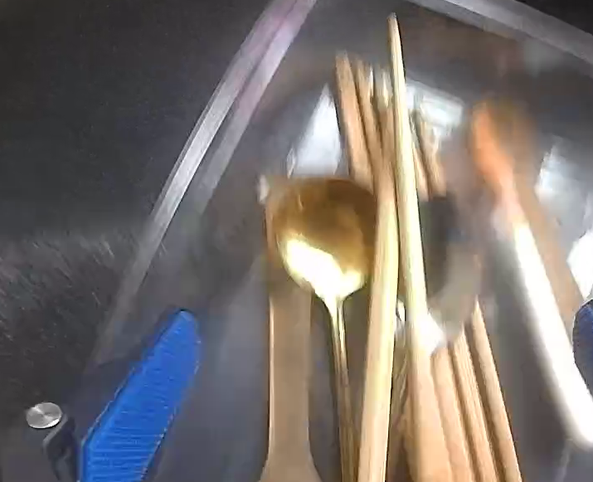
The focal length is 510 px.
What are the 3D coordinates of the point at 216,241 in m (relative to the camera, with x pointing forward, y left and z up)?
(0.181, 0.029, -0.001)

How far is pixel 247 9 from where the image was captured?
0.768ft

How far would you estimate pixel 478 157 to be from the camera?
0.202 metres

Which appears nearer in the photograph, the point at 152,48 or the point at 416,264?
the point at 416,264

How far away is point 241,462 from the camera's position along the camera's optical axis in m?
0.163

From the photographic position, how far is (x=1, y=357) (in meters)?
0.170

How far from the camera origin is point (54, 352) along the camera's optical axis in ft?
0.569

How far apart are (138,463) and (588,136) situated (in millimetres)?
228

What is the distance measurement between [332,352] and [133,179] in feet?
0.337

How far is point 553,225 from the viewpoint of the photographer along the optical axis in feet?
0.662

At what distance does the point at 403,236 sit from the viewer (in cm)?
16.6

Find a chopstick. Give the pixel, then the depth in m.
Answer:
(380, 377), 0.147 m

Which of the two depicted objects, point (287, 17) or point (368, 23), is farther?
point (368, 23)

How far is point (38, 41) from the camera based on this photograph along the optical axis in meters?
0.219

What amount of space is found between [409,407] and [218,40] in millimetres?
179

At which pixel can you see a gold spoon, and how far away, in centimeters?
(323, 246), 16.8 centimeters

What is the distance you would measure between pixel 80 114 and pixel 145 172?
0.044m

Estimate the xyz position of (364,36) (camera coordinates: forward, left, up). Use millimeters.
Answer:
(206, -28, 88)

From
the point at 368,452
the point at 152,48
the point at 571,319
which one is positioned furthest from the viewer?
the point at 152,48
